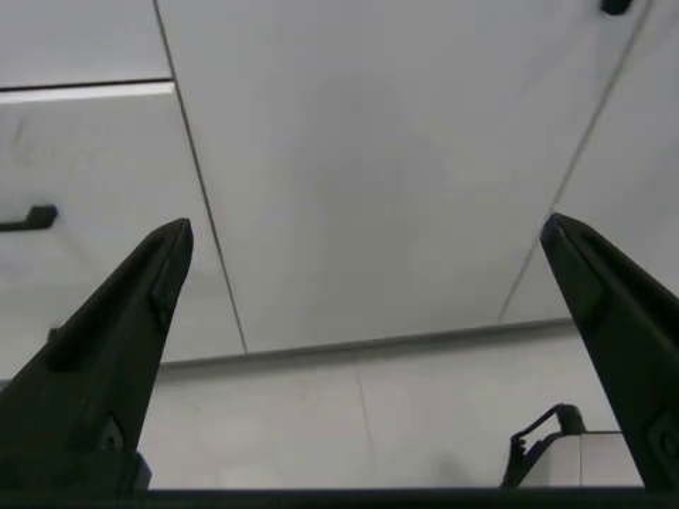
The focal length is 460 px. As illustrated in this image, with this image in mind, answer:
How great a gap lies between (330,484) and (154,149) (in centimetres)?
52.5

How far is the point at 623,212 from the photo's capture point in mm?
552

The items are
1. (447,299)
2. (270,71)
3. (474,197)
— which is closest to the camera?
(270,71)

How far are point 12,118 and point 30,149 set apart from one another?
2.8cm

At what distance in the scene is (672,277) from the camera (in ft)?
2.216

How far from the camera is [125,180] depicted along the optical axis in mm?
416

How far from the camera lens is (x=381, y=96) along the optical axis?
1.318 ft

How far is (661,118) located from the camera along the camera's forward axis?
1.492 feet

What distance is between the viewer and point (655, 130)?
0.466 metres

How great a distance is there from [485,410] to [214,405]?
0.438 metres

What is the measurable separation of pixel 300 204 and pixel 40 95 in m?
0.238

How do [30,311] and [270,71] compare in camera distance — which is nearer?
[270,71]

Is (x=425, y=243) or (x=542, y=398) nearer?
(x=425, y=243)

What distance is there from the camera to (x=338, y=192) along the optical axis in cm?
47.3

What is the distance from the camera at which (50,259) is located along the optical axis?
47.4cm

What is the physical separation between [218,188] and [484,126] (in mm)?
262

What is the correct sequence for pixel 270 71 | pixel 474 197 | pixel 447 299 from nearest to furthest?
pixel 270 71 < pixel 474 197 < pixel 447 299

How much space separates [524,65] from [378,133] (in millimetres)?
137

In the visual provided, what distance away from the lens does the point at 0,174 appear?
396 millimetres

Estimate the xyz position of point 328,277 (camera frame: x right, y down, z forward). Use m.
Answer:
(-0.013, 0.030, 0.570)

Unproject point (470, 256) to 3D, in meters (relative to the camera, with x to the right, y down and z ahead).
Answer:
(0.166, 0.003, 0.582)

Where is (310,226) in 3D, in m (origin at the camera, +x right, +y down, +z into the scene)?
(-0.031, -0.029, 0.503)

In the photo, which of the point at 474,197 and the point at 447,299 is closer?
the point at 474,197
